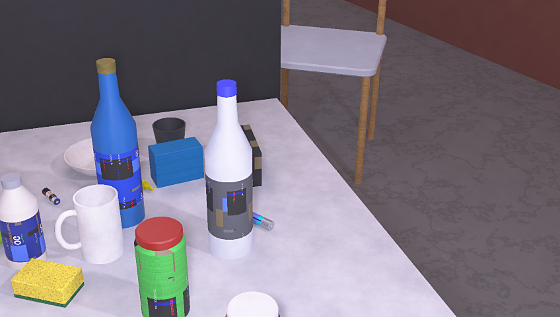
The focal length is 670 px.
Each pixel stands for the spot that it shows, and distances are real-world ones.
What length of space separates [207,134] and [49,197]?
39.6cm

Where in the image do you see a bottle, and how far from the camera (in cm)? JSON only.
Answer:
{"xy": [228, 180], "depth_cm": 104.6}

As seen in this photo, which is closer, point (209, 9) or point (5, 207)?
point (5, 207)

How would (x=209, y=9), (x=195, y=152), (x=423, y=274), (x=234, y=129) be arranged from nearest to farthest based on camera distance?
(x=234, y=129) → (x=195, y=152) → (x=209, y=9) → (x=423, y=274)

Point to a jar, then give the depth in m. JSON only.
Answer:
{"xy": [162, 267], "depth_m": 0.922}

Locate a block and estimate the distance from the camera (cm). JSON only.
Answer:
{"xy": [175, 162], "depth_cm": 130.6}

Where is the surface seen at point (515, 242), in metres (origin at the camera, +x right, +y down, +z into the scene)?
(0.777, 0.278, 2.211)

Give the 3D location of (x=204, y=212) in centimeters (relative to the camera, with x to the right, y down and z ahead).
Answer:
(-14.0, 10.0, 124.3)

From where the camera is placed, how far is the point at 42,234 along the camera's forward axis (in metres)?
1.10

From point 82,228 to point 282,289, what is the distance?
1.104 feet

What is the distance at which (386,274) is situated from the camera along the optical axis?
42.96 inches

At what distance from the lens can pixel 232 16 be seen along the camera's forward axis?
1576 millimetres

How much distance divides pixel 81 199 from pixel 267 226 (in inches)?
12.56

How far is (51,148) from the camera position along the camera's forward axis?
1.45 metres

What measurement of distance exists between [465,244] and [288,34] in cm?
104.6

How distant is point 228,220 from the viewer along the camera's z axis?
3.551ft

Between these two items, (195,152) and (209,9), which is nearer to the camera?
(195,152)

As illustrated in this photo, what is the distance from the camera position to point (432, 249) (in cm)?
217.0

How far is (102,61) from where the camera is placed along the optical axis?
1.08 metres

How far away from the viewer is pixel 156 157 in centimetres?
128.3
